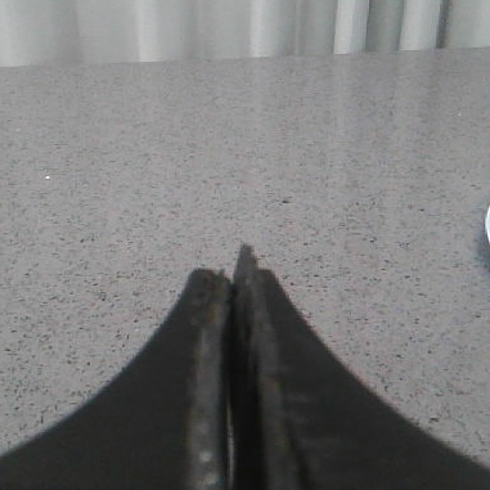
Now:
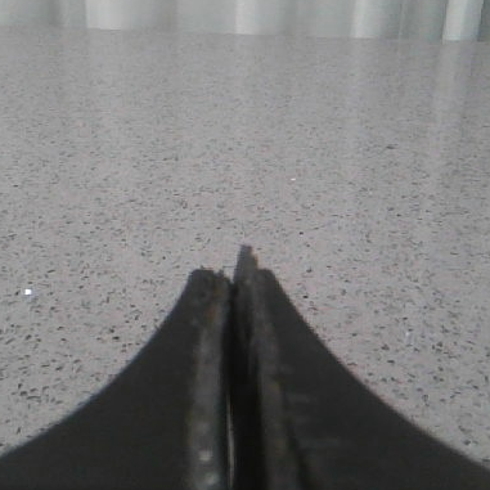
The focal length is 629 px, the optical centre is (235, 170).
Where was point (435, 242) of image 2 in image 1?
[324, 309]
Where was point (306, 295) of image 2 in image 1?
hidden
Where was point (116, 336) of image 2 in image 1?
hidden
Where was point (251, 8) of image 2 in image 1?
[152, 35]
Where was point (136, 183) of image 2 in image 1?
[59, 273]
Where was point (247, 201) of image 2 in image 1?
[162, 281]
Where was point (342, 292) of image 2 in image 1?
hidden
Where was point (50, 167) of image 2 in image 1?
out of view
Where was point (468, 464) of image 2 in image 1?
on the gripper
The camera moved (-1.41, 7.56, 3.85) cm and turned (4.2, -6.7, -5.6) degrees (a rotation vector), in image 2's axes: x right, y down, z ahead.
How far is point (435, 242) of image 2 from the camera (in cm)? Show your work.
Same point in image 1: (324, 309)
Lens distortion: small
With the camera's turn undone = (324, 309) rotated by (-4.2, 6.7, 5.6) degrees = (386, 374)
Parallax in y = 374 - 242 = 132 px
Pixels from centre = 374 - 170 = 204 px
Depth = (focal length · move down - pixels from centre · move ahead) / parallax = (629 · 7.56 - 204 · 3.85) / 132 = (4755.24 - 785.4) / 132 = 3969.84 / 132 = 30.1 cm
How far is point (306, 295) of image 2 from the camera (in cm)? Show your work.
Same point in image 1: hidden, so can't triangulate
Depth ≈ 26.1 cm
